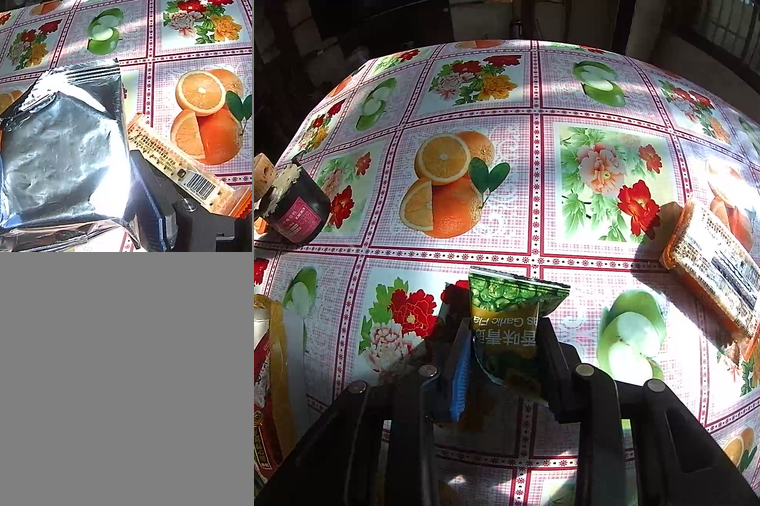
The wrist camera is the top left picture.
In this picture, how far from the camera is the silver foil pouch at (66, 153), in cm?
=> 10.7 centimetres
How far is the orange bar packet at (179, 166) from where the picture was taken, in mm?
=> 191 millimetres
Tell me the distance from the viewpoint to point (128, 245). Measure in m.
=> 0.187 metres
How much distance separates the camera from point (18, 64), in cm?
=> 33.9 centimetres
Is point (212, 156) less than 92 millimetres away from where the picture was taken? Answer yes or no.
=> No
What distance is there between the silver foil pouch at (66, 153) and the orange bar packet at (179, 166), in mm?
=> 109 millimetres
